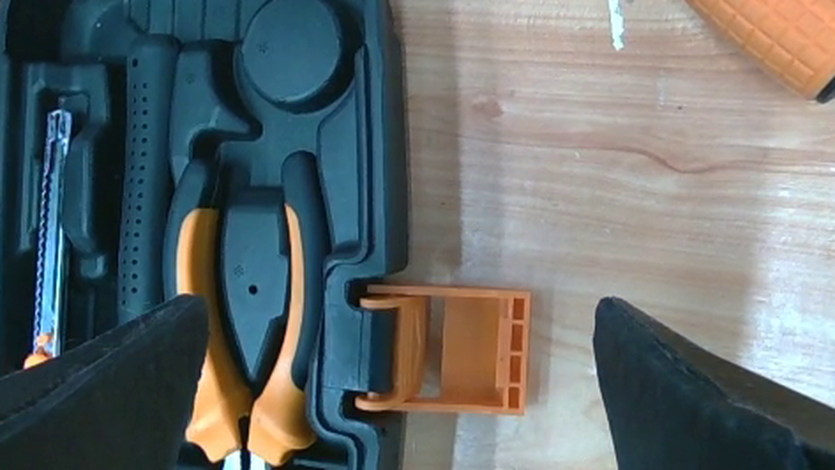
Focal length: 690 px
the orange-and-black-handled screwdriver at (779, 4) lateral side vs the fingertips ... right
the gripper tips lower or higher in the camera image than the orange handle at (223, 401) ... higher
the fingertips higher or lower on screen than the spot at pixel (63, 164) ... lower
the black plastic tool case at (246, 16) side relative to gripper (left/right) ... left
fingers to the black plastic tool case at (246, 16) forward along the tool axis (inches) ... 5
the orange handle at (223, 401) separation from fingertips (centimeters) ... 9
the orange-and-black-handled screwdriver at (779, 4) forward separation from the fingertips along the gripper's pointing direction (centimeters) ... 6
